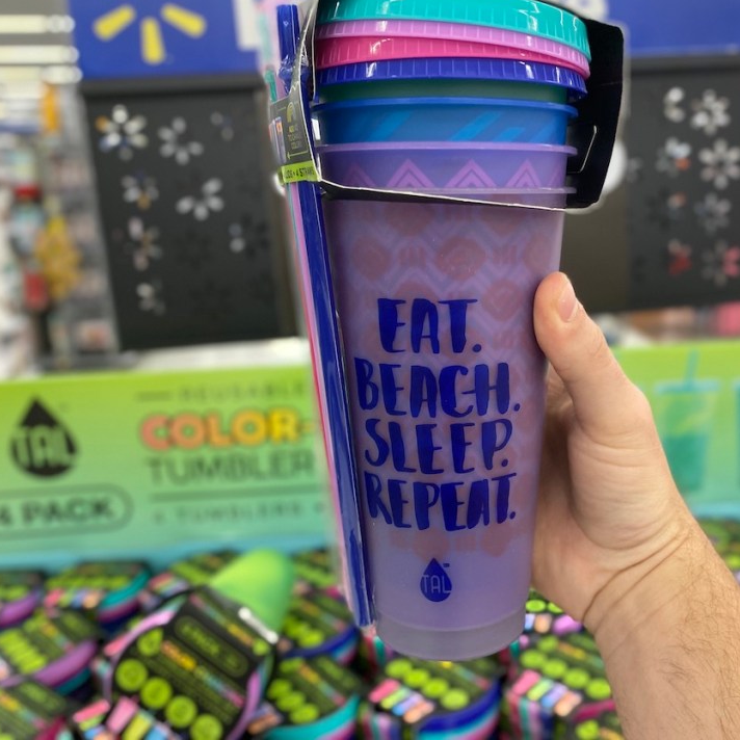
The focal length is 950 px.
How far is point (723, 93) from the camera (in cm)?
78.1
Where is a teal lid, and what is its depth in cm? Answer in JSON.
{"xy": [454, 9], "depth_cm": 33.2}
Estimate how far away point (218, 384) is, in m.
0.765
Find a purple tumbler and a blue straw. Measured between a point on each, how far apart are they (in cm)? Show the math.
Purple tumbler: at (443, 341), depth ≈ 35.9 cm
Blue straw: at (324, 325), depth ≈ 35.9 cm
Gap in the image plane ≈ 4.5 cm
Depth gap = 35.9 - 35.9 = 0.0 cm
Distance = sqrt(gap in the image plane^2 + depth gap^2) = sqrt(4.5^2 + 0.0^2) = 4.5 cm
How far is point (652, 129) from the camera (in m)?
0.785
